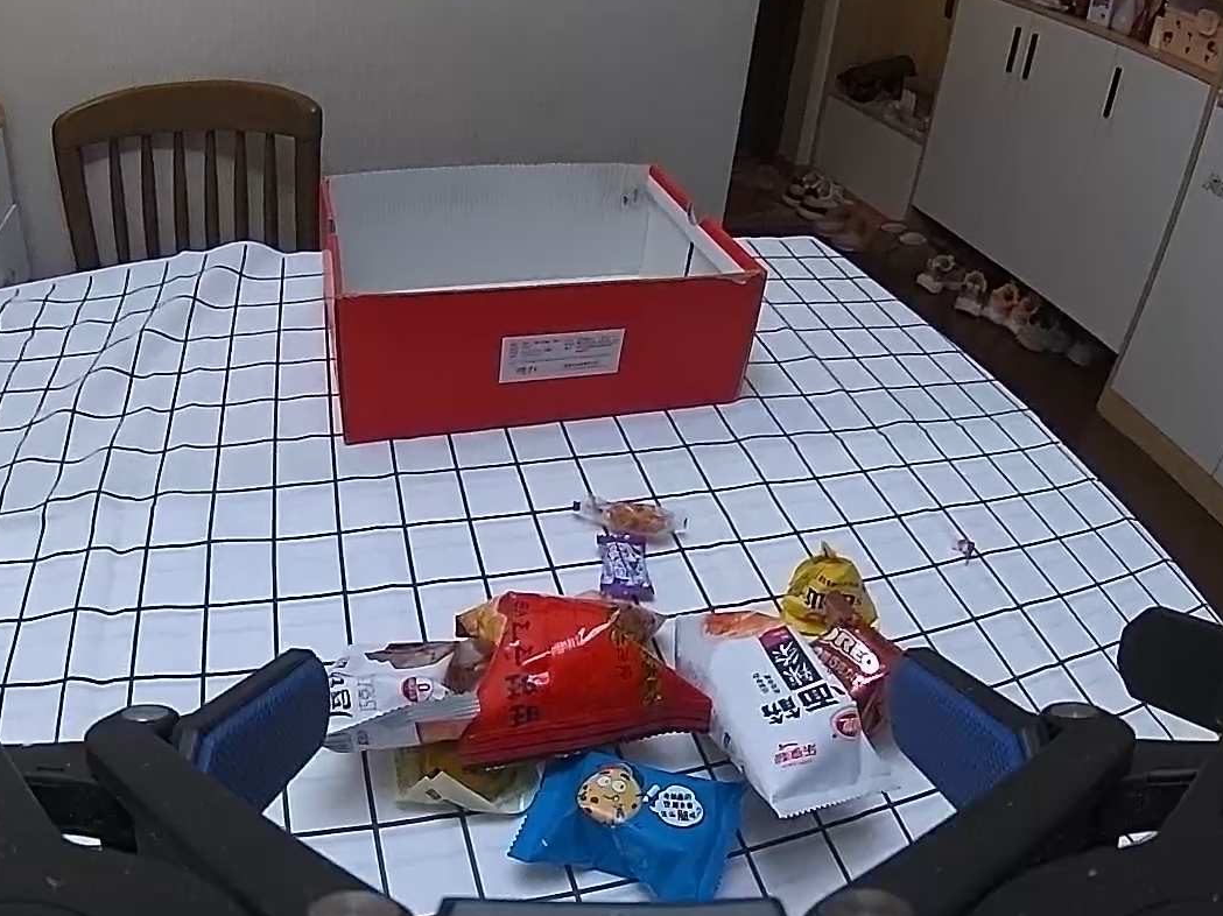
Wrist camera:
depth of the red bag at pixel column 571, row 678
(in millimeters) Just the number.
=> 342
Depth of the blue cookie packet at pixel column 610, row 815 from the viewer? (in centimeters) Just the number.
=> 31.5
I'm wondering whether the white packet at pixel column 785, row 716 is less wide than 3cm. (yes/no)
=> No
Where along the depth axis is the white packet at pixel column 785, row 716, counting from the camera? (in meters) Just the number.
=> 0.332
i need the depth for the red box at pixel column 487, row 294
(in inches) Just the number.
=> 19.6
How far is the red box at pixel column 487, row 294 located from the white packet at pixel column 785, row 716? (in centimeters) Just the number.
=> 29.3
